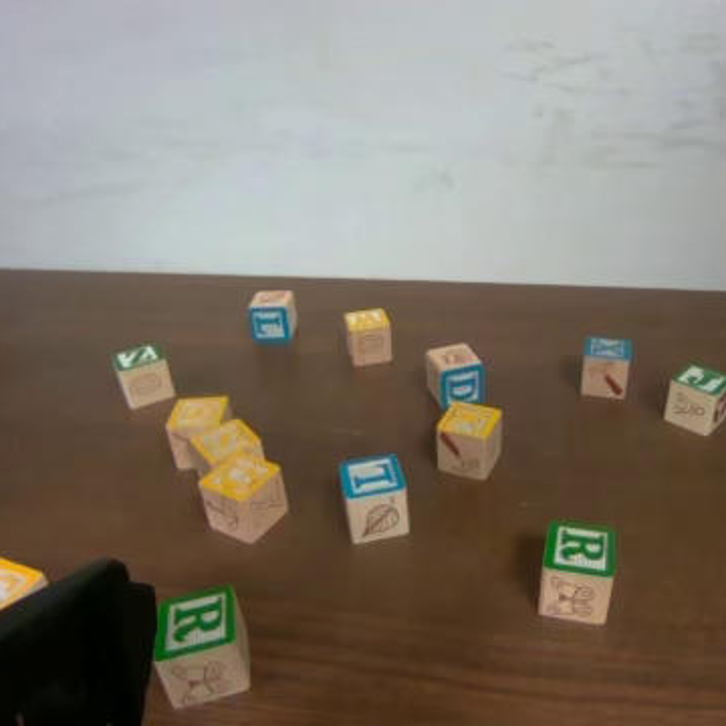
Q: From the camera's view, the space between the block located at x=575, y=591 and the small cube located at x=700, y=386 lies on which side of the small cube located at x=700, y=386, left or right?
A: left
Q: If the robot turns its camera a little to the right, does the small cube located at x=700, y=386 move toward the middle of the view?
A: yes
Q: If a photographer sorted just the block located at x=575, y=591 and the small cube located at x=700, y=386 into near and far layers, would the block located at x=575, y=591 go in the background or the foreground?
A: the foreground
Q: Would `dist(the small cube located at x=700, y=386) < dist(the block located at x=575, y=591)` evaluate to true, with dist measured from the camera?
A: no
